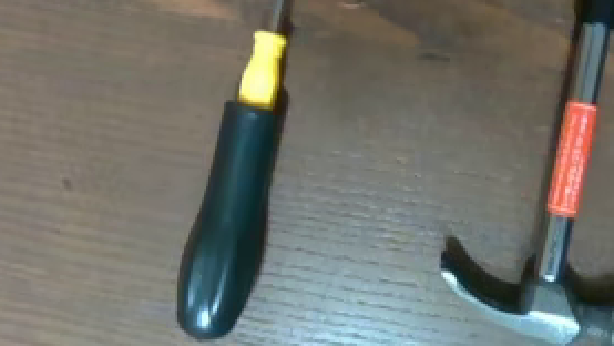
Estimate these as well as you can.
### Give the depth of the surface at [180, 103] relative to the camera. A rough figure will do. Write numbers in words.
ten inches

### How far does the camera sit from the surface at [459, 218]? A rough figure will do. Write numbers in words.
nine inches

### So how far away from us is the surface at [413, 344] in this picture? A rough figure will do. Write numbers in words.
nine inches

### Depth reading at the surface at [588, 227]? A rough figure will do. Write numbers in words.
nine inches

